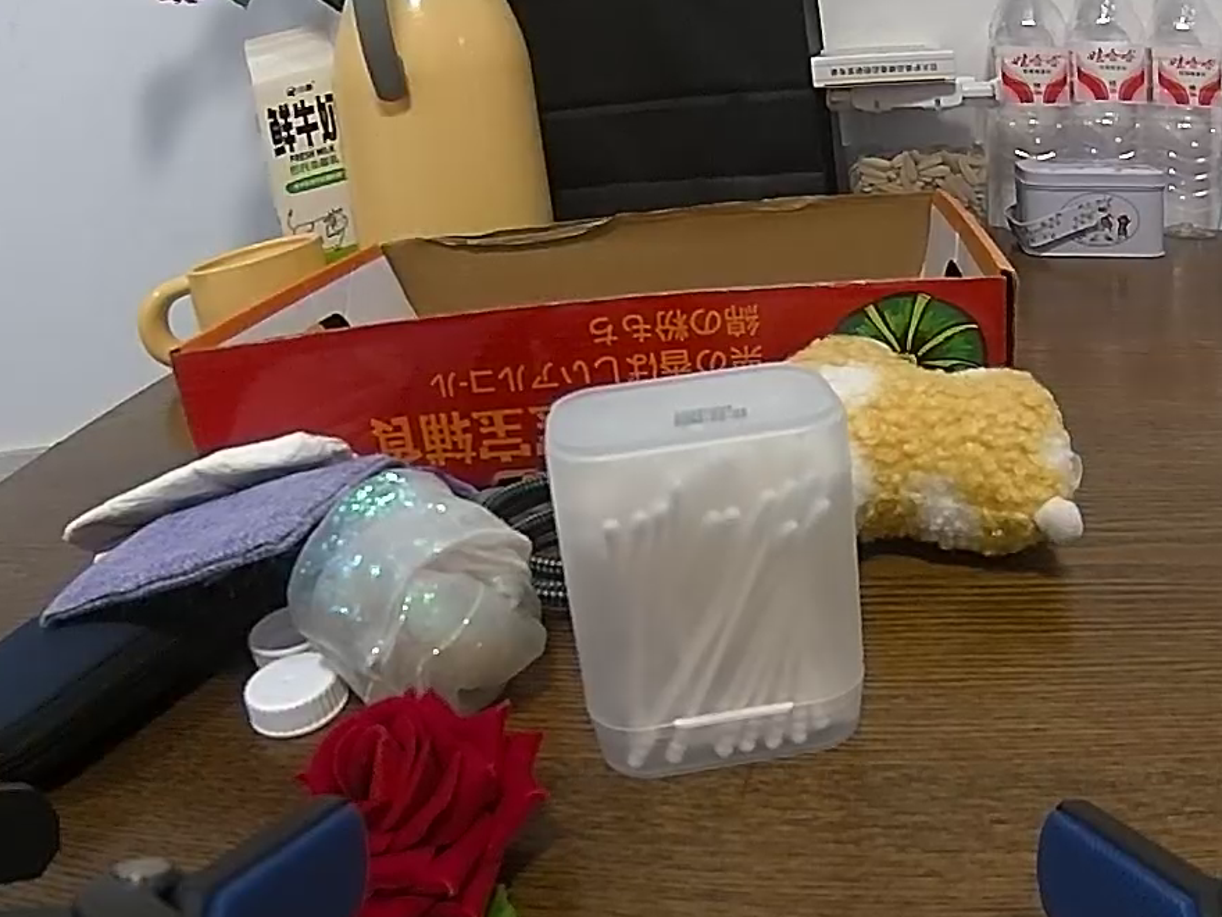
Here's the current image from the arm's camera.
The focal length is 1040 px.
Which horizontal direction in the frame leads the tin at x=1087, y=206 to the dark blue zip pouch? Left.
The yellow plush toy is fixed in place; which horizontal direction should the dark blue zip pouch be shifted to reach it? Right.
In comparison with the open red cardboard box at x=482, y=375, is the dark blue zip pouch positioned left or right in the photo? Left.
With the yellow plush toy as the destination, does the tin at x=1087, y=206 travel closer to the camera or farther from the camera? Closer.
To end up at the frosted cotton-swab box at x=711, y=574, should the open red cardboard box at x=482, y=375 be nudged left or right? Right.
